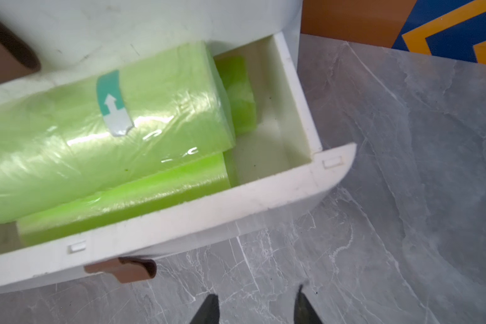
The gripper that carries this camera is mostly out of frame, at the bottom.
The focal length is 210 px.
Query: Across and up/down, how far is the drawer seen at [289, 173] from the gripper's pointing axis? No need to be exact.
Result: Move 1 in right and 2 in up.
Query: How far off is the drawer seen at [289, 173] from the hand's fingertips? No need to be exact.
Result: Something like 2 in.
